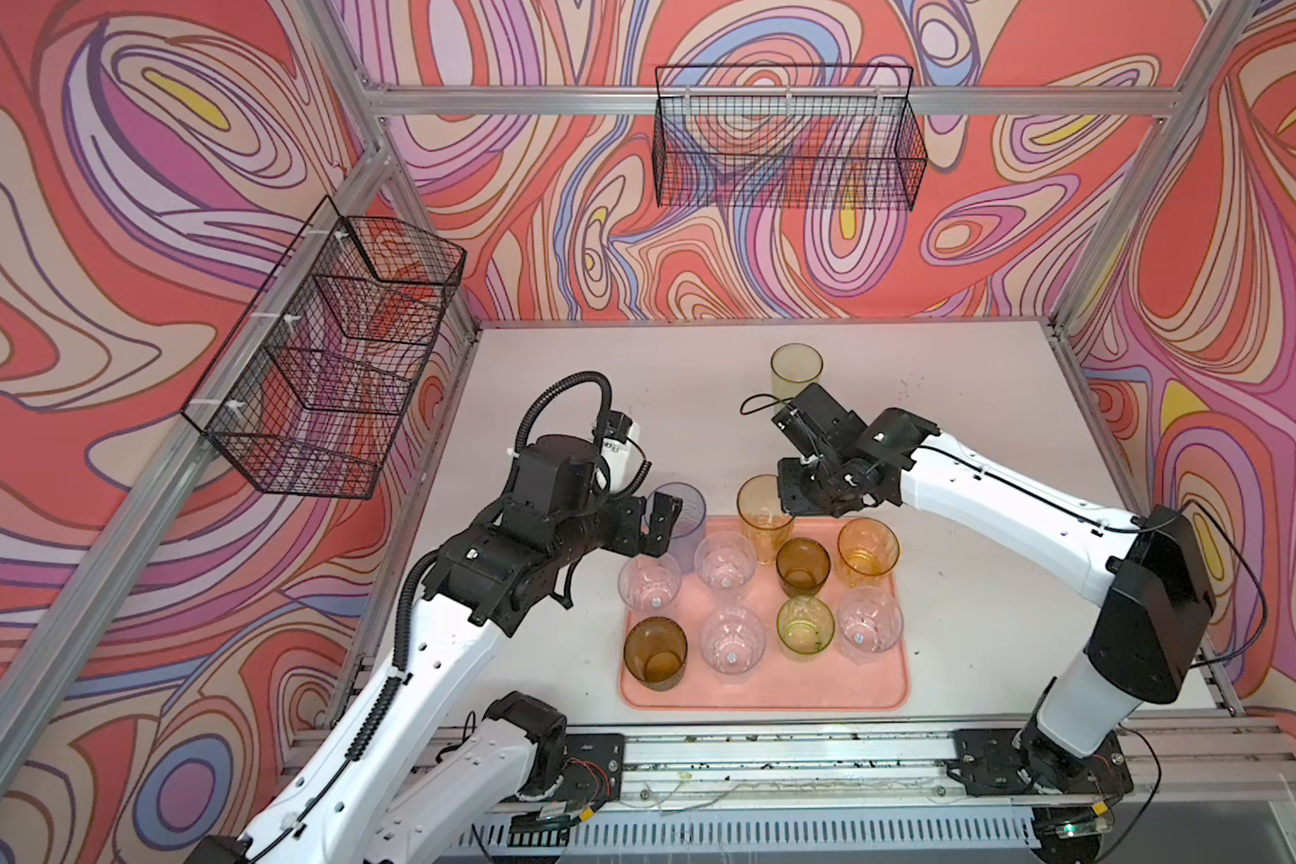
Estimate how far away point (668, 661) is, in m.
0.832
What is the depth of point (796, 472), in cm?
73.7
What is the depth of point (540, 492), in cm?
53.5
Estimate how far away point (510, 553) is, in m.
0.502
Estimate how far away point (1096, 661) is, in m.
0.493
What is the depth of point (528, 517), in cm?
54.1
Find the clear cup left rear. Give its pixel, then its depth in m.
(650, 585), 0.884 m
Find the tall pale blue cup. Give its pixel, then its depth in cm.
(683, 548), 84.9 cm
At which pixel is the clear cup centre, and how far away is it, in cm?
(869, 620), 85.4 cm
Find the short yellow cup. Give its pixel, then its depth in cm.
(866, 550), 92.1 cm
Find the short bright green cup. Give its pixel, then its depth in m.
(805, 625), 0.851 m
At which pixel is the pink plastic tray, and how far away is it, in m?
(743, 634), 0.831 m
